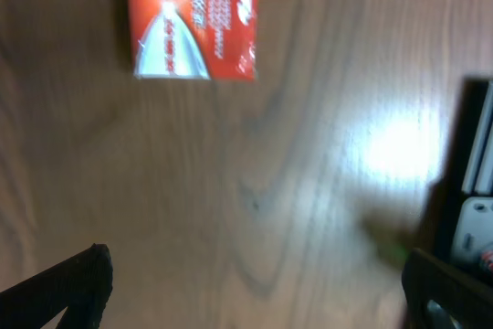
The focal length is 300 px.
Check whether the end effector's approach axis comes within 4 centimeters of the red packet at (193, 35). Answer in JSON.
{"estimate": false}
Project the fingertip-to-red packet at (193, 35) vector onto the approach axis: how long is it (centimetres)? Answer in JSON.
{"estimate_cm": 14.9}
